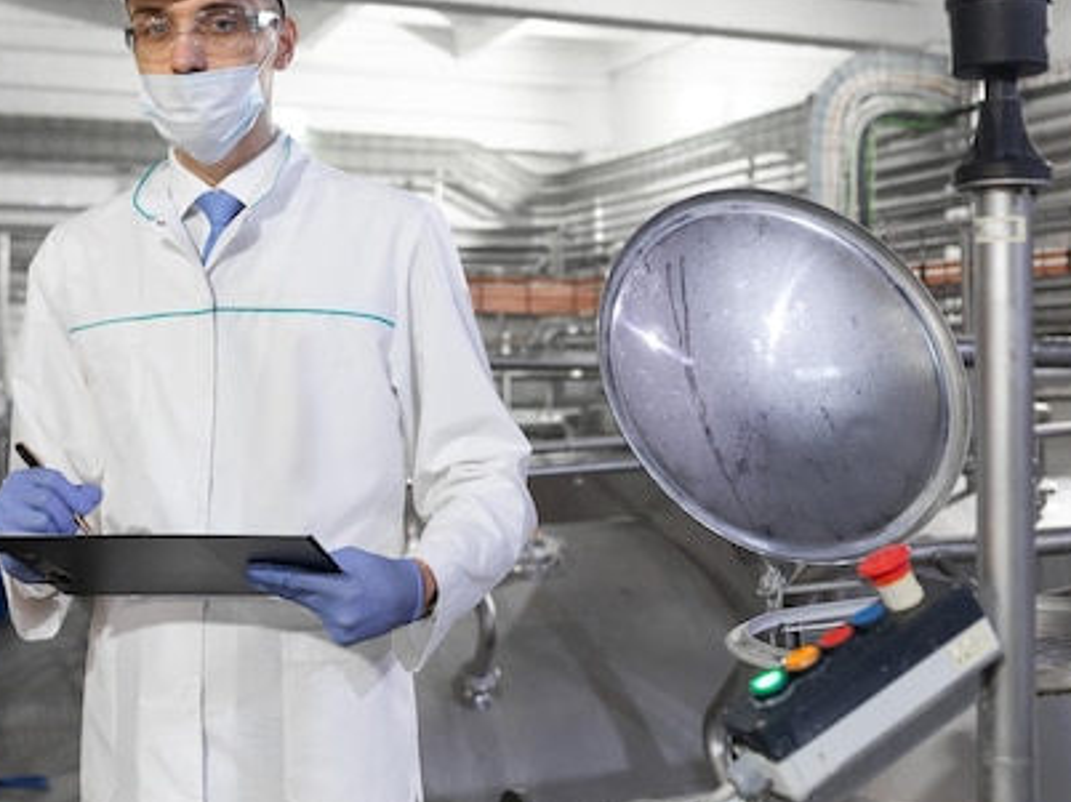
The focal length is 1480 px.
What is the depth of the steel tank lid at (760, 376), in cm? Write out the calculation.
Opposite edges: (784, 193), (784, 559)
Real size ≈ 21.9 cm
Apparent size = 559 - 193 = 366 px
Depth = focal length × real size / apparent size = 1480 × 21.9 / 366 = 88.6 cm
